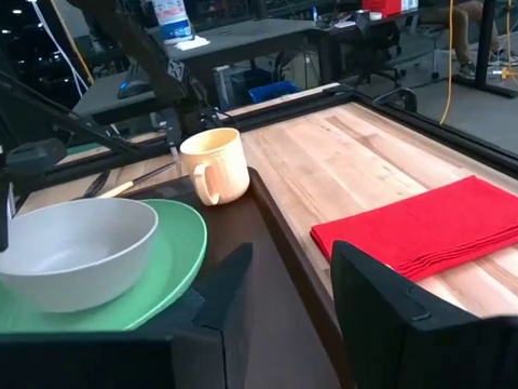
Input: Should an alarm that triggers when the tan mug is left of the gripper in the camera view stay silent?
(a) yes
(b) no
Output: b
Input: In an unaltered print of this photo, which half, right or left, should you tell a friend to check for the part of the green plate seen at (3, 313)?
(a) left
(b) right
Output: a
